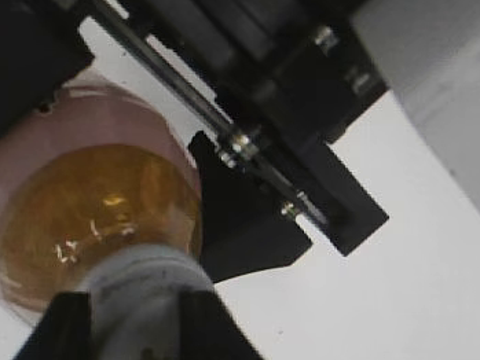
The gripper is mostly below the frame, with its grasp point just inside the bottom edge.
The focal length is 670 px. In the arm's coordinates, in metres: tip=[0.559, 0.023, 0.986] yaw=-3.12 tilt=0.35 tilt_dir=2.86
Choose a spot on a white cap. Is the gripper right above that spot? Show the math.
White cap: at (138, 359)
Spot straight below the gripper: (137, 349)
Offset right in the image ≈ -0.003 m
Offset up in the image ≈ 0.006 m
Image right, in the arm's axes = (cos(yaw), sin(yaw)) = (cos(-3.12), sin(-3.12)) = (-1.000, -0.022)
Image up, in the arm's axes = (-sin(yaw), cos(yaw)) = (0.022, -1.000)
Move = offset right × image right + offset up × image up = -0.003 × (-1.000, -0.022) + 0.006 × (0.022, -1.000) = (0.003, -0.006) m
Target = tip + move = (0.559, 0.023) + (0.003, -0.006) = (0.562, 0.017) m
Length of the move = √(0.003² + (-0.006)²) = 0.007 m
Lined up (within 0.02 m)? 0.007 < 0.02, so yes
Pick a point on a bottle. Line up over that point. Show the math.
Bottle: at (73, 198)
Spot straight below the gripper: (137, 349)
Offset right in the image ≈ -0.004 m
Offset up in the image ≈ 0.019 m
Image right, in the arm's axes = (cos(yaw), sin(yaw)) = (cos(-3.12), sin(-3.12)) = (-1.000, -0.022)
Image up, in the arm's axes = (-sin(yaw), cos(yaw)) = (0.022, -1.000)
Move = offset right × image right + offset up × image up = -0.004 × (-1.000, -0.022) + 0.019 × (0.022, -1.000) = (0.004, -0.019) m
Target = tip + move = (0.559, 0.023) + (0.004, -0.019) = (0.563, 0.004) m
Length of the move = √(0.004² + (-0.019)²) = 0.019 m
Already lined up (within 0.02 m)? 0.019 < 0.02, so yes
